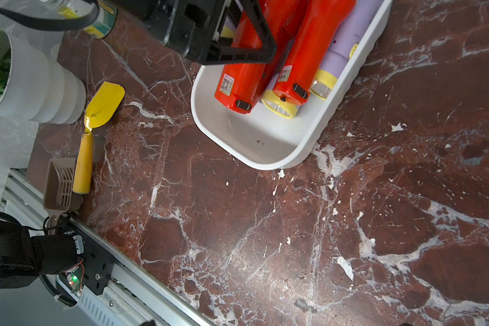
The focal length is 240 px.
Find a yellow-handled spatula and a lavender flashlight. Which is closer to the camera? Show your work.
Yellow-handled spatula: at (108, 97), depth: about 43.1 cm
Lavender flashlight: at (348, 35), depth: about 25.3 cm
Comparison: 25.3 < 43.1
Answer: lavender flashlight
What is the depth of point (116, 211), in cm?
42.9
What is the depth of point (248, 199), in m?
0.33
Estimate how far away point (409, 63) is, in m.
0.27
